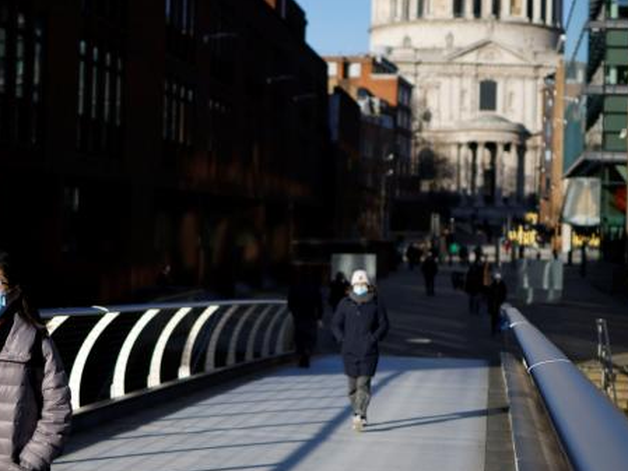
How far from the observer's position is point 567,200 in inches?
2943

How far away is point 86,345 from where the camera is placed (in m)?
12.9

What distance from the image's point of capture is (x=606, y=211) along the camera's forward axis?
6765cm

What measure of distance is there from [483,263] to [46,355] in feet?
141

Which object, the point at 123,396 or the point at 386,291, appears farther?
the point at 386,291

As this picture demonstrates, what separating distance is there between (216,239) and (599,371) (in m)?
23.1

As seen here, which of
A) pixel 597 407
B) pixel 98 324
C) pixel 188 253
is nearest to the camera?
pixel 597 407

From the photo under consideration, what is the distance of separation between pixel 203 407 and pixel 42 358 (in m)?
10.2

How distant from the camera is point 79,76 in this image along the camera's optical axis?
3225 centimetres

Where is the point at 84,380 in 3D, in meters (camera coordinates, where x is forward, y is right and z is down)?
(13.36, -2.22, 1.41)

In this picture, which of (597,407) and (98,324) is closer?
(597,407)

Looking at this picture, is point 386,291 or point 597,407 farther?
point 386,291

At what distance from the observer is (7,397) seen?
17.1 feet

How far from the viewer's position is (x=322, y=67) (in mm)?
75499

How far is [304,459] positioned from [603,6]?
56566mm

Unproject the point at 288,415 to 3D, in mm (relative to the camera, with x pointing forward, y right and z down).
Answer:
(15015, -274, 1951)

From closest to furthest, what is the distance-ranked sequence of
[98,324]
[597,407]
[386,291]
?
[597,407] < [98,324] < [386,291]

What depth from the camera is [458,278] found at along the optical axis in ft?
205

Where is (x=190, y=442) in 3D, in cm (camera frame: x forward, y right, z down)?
(1234, -110, 184)

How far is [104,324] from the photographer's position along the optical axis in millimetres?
13384

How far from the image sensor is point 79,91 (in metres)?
32.3

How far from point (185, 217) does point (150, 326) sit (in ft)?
92.4

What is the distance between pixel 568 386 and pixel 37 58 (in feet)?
84.3
